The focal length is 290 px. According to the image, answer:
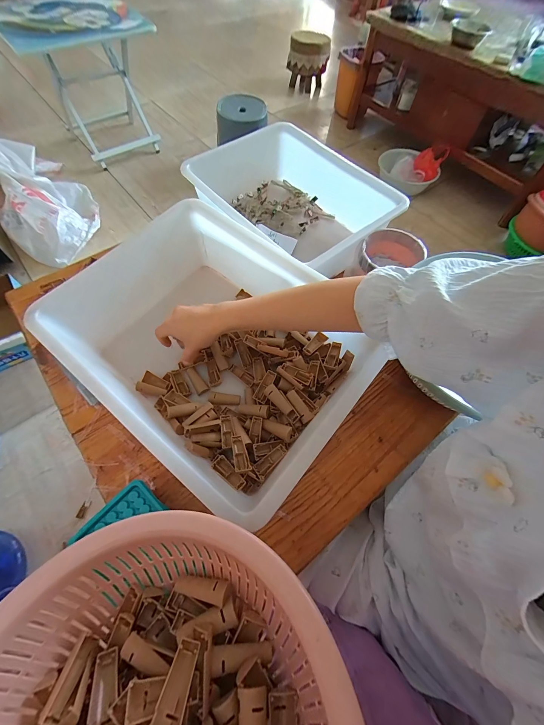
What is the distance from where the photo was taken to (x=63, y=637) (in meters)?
0.25

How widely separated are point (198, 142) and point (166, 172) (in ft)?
1.01

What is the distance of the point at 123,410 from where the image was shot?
33.5 centimetres

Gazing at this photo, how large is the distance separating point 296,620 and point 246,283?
46.4cm

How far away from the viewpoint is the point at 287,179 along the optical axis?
689 millimetres

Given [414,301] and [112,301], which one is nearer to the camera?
[414,301]

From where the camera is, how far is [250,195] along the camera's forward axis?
0.67 meters

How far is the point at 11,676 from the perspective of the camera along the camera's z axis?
0.22 meters

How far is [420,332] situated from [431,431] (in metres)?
0.26

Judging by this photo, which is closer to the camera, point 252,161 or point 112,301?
point 112,301

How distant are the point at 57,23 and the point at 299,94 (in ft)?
4.90

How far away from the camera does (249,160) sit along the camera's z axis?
0.64m

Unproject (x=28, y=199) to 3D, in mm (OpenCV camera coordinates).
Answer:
(-944, -630, 1112)

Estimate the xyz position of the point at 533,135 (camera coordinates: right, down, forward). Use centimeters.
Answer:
(127.8, -110.7, 140.1)

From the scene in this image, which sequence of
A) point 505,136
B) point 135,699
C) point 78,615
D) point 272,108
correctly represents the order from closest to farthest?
point 135,699 < point 78,615 < point 505,136 < point 272,108

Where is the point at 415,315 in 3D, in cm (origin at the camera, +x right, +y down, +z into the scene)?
(13.3, -4.3, 26.6)

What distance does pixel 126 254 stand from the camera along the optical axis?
471 millimetres

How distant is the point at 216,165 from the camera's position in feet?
1.99

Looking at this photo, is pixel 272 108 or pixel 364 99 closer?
pixel 364 99

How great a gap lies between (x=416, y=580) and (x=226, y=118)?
1.77 metres

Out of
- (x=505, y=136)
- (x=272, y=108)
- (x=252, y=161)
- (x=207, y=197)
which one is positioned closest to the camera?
(x=207, y=197)

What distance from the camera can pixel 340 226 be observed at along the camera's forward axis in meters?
0.65

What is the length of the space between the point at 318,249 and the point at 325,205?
11.9cm
